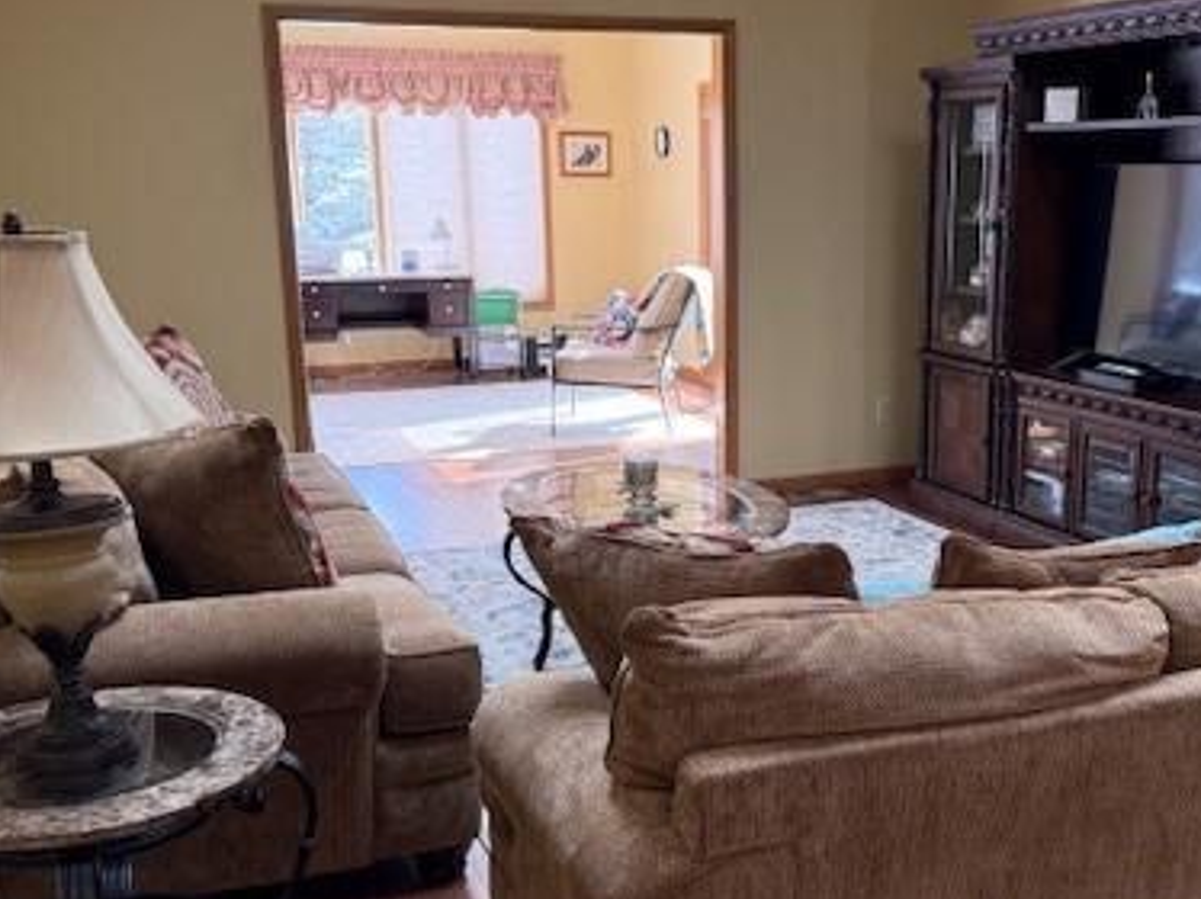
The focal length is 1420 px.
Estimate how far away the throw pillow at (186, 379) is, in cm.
407.8
